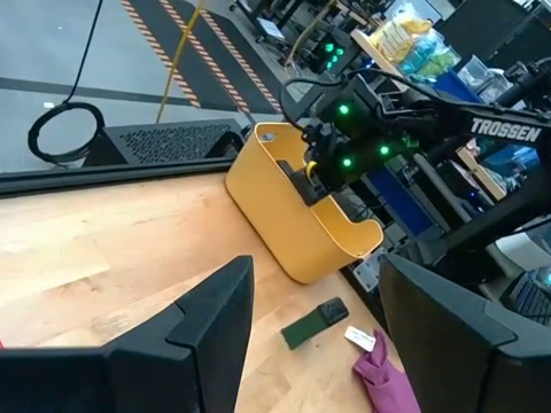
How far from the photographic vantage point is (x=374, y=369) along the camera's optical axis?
22.26 inches

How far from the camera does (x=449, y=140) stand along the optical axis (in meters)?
1.212

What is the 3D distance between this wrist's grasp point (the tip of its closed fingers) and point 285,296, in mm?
495

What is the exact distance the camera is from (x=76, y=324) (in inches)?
14.35

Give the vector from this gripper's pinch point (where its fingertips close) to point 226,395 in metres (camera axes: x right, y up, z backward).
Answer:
(-0.021, -0.019, 0.032)

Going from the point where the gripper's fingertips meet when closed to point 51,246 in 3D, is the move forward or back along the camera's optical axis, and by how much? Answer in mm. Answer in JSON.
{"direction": "forward", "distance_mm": 287}

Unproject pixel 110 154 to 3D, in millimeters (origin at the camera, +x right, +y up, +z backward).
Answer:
(-431, 137, -972)

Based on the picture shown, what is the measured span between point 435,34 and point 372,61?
0.407 metres

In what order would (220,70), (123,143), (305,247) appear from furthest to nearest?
(220,70) → (123,143) → (305,247)

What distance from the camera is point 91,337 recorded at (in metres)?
0.366

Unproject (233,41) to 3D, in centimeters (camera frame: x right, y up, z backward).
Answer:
(-43.5, 170.6, -385.6)

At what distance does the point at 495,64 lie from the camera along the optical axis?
2.530m

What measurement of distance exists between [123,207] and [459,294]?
0.480m

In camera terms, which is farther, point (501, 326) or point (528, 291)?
point (528, 291)

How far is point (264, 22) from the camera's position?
4.672m

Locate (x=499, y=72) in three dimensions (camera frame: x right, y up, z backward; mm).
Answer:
(1423, 849, -2338)

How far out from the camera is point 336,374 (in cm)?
55.4

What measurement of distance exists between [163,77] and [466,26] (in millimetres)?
2147

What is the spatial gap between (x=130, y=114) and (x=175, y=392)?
221.6 centimetres

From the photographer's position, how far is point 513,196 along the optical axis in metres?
0.579

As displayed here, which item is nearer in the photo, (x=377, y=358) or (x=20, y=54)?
(x=377, y=358)

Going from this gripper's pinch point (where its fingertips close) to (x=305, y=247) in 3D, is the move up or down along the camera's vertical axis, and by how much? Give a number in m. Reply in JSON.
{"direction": "down", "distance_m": 0.043}

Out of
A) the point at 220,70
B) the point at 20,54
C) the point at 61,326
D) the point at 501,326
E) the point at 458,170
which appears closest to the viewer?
the point at 501,326

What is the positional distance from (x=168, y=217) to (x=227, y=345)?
478 mm

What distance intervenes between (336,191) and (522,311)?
874mm

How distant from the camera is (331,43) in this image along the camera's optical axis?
505.9 cm

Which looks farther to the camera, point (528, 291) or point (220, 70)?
point (220, 70)
